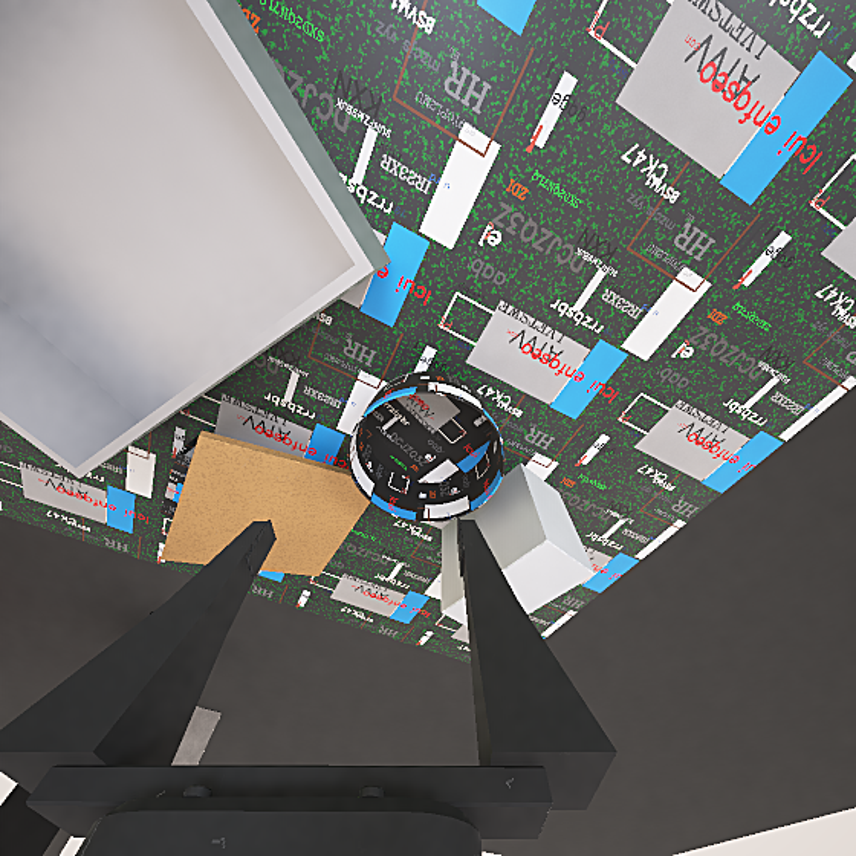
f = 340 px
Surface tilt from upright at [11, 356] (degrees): 0
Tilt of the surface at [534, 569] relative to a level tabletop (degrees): 0
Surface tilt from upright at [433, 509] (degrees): 3
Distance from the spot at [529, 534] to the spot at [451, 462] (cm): 9
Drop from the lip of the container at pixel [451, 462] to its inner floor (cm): 5
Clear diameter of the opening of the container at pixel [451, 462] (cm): 11
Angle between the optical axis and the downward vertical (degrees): 29
